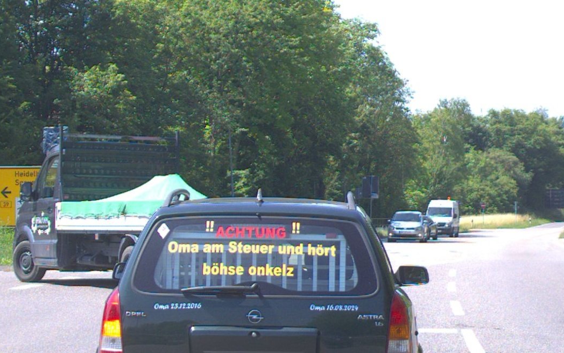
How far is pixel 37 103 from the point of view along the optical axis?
226 feet

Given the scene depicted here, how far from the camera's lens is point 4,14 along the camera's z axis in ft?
230

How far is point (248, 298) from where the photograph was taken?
878 cm

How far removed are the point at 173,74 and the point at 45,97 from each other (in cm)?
914

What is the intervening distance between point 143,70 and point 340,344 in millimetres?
66910

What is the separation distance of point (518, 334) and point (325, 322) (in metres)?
11.1

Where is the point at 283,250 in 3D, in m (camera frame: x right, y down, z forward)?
(0.01, 0.38, 9.63)

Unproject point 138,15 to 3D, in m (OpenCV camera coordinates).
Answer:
(-5.81, -6.44, 74.96)

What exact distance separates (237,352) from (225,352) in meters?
0.07

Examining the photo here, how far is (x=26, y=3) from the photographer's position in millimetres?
68546

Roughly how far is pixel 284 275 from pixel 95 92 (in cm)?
6278

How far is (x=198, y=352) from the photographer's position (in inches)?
344

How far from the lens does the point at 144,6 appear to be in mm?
73567

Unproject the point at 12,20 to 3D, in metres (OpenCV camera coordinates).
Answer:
(-9.70, -5.57, 66.99)

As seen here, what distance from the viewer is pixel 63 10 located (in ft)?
245

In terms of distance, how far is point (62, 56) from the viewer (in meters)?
70.2

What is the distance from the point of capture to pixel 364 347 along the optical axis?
8720 millimetres
